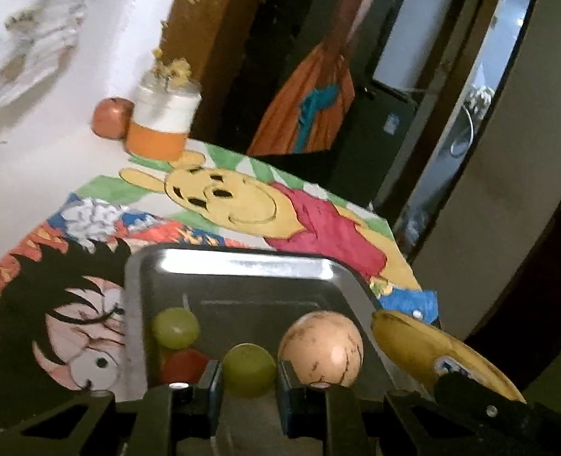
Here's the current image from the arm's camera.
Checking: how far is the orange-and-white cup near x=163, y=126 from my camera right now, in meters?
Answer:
Looking through the camera, the orange-and-white cup near x=163, y=126 is about 0.419 m away.
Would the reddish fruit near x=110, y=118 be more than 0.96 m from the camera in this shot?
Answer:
no
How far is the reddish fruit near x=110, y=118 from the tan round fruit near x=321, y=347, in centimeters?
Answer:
The real-world distance between the reddish fruit near x=110, y=118 and the tan round fruit near x=321, y=347 is approximately 42.0 cm.
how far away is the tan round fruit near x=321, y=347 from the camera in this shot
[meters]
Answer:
The distance between the lens and the tan round fruit near x=321, y=347 is 0.196 m.
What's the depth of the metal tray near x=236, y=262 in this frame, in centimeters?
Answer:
In this image, the depth of the metal tray near x=236, y=262 is roughly 29.6 cm.
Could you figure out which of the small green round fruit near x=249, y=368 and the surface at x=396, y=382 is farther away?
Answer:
Of the pair the small green round fruit near x=249, y=368 and the surface at x=396, y=382, the one farther out is the surface at x=396, y=382.
